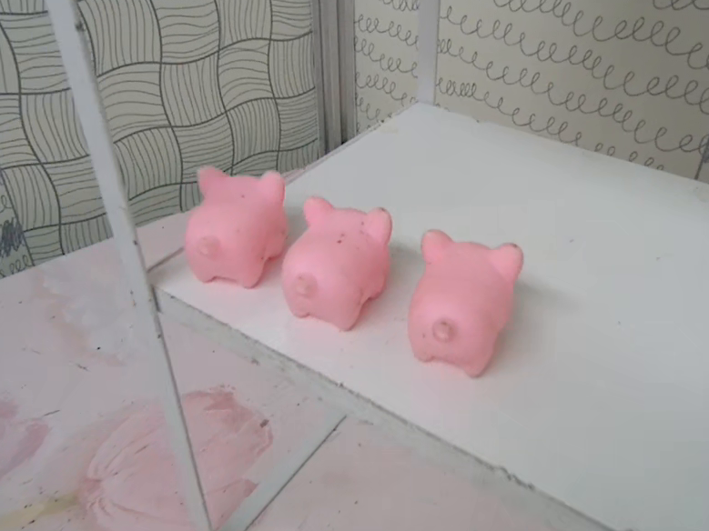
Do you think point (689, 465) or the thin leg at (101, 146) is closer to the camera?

Point (689, 465).

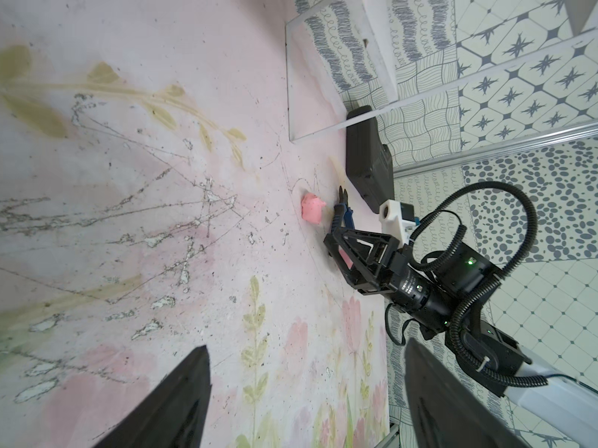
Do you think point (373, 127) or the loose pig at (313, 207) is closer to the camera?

The loose pig at (313, 207).

